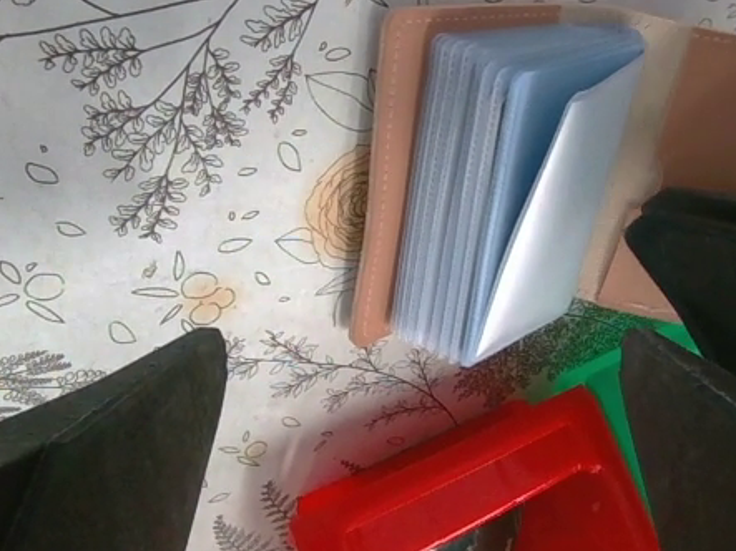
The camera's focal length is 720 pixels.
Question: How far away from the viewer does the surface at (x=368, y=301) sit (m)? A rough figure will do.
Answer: 0.21

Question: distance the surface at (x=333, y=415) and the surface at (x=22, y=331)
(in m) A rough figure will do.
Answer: 0.11

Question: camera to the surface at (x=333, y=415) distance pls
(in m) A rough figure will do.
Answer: 0.25

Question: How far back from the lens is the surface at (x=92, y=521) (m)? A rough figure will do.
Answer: 0.10

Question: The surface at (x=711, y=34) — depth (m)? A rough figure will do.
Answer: 0.19

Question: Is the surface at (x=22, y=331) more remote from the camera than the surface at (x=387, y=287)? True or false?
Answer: False.

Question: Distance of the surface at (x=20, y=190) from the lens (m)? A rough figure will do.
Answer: 0.16

